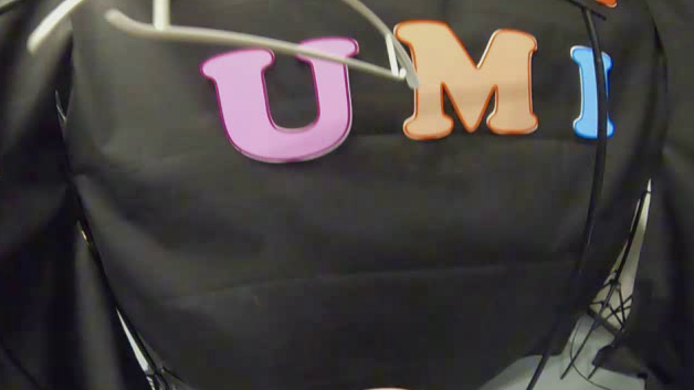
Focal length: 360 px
(1) The spot at pixel (188,102) is how far from the camera? Tell me briefly.
Solution: Its depth is about 66.1 centimeters.
(2) What's the spatial distance between the spot at pixel (423,389) and the spot at pixel (396,192)? Tell me briefly.
Solution: It comes to 63.1 centimeters.
(3) Which of the two, the spot at pixel (423,389) or the spot at pixel (242,139), is further from the camera? Tell me briefly.
Solution: That's the spot at pixel (423,389).
(4) Estimate depth: the spot at pixel (142,357). Tell me briefly.
Solution: Close to 75.4 centimeters.
